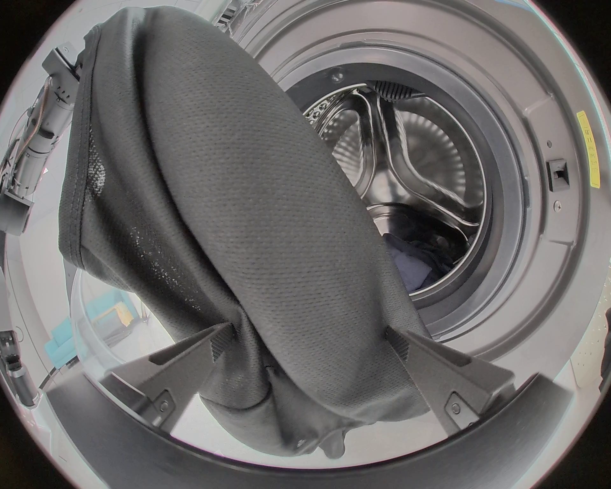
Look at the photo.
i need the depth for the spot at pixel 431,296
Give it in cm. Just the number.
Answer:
17.4
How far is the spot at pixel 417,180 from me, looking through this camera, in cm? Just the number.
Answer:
30.6
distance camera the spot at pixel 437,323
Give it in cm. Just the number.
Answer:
12.6
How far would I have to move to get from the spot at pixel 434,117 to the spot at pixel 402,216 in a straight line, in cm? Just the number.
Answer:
24.1
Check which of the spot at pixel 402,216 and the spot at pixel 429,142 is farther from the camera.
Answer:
spot at pixel 402,216
